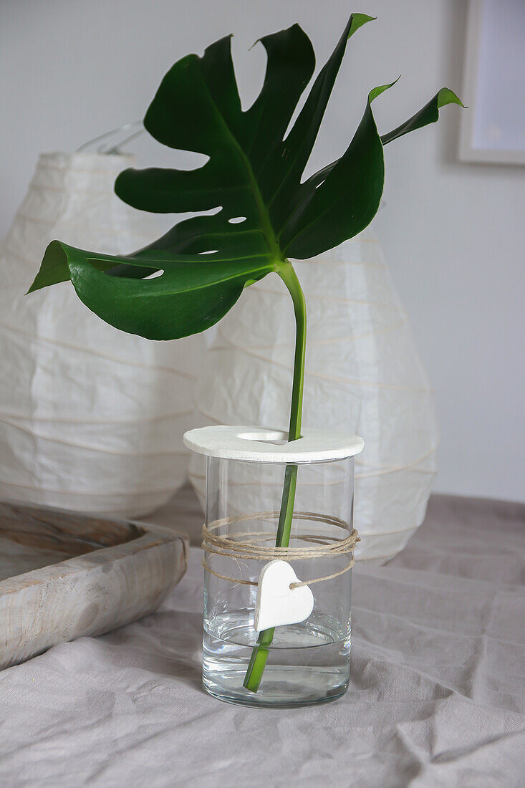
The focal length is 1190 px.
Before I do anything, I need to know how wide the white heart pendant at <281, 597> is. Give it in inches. Looks like 1.9 in.
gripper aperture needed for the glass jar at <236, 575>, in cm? About 10.9 cm.
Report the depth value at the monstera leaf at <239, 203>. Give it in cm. The depth is 91.9 cm.
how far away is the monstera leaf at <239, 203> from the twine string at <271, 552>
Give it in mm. Straight line: 271 mm.
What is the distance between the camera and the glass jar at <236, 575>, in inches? 34.8 in from the camera.
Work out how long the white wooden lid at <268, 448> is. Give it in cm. 12.8 cm or so.
